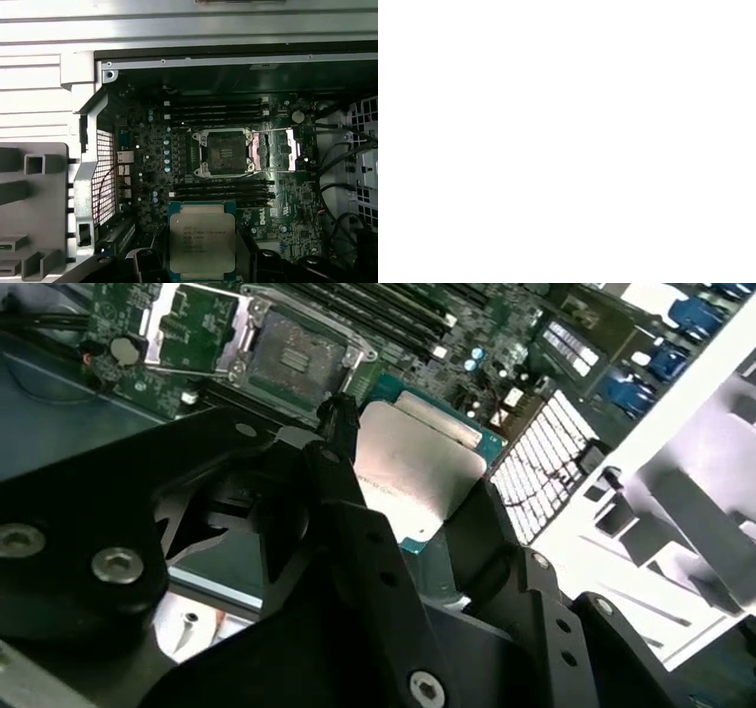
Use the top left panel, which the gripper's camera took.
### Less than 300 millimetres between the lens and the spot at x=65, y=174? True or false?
False

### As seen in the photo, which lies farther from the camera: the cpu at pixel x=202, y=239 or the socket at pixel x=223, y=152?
The socket

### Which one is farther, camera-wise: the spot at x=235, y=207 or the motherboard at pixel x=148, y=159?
The motherboard at pixel x=148, y=159

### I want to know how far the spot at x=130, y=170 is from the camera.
Approximately 339 millimetres

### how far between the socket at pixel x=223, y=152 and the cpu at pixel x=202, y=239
Approximately 221 millimetres

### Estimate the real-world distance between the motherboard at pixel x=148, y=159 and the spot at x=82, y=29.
Approximately 246 millimetres

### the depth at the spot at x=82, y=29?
Approximately 387 millimetres

